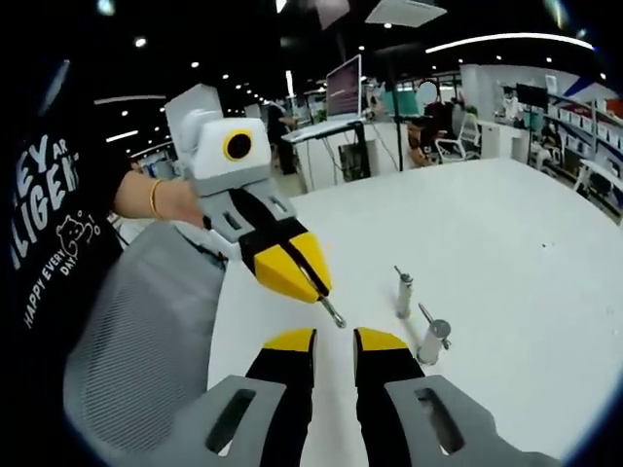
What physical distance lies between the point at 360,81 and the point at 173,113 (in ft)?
14.485

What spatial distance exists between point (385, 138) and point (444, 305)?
6.789 ft

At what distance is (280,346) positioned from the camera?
86mm

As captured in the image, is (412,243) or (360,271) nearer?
(360,271)

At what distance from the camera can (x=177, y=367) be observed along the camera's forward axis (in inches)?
7.74

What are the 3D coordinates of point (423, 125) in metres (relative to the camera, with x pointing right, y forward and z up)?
(1.081, 1.821, 1.218)

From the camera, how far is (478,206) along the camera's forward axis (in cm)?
37.4

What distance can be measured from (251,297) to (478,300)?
0.328m

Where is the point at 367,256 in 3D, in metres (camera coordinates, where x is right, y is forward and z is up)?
(0.069, 0.326, -0.030)

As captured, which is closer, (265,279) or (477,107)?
(265,279)

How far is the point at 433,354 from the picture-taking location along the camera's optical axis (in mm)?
148

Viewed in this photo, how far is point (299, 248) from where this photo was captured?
14.5 centimetres

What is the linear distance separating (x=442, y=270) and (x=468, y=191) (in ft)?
1.072

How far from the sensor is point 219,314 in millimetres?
278

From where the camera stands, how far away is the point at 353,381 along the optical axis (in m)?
0.171

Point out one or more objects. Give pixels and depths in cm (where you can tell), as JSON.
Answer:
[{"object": "fitted pins", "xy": [403, 295], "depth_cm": 19.8}, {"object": "thin cotter pin", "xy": [333, 312]}]

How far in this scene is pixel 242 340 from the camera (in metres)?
0.235

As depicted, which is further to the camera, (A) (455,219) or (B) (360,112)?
(B) (360,112)
